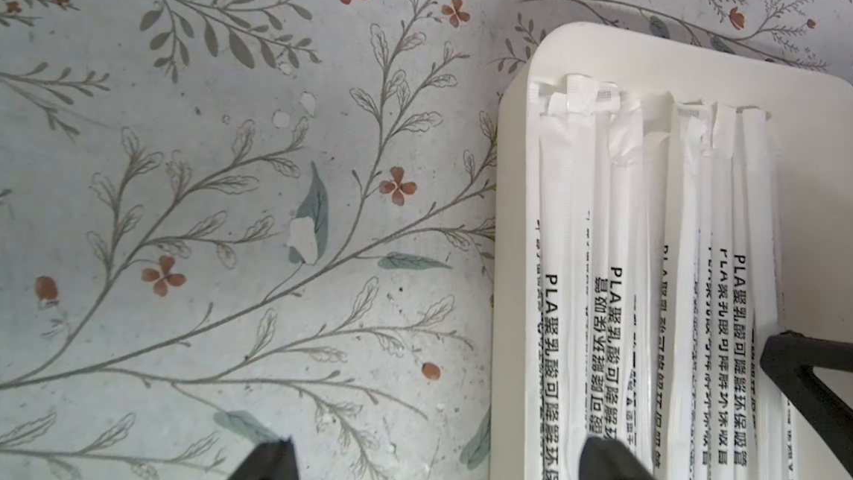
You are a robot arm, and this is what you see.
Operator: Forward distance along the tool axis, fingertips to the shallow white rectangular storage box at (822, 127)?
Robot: 17.1 cm.
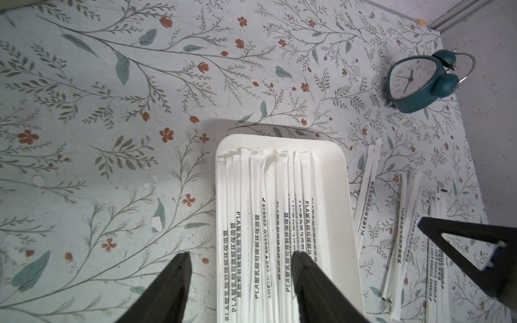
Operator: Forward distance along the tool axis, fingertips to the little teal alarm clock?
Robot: 28.8 cm.
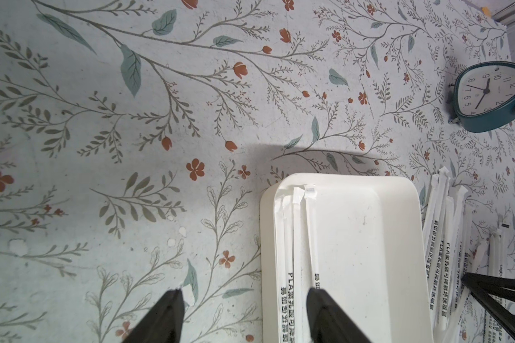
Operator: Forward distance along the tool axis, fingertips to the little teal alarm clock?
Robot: 27.2 cm.
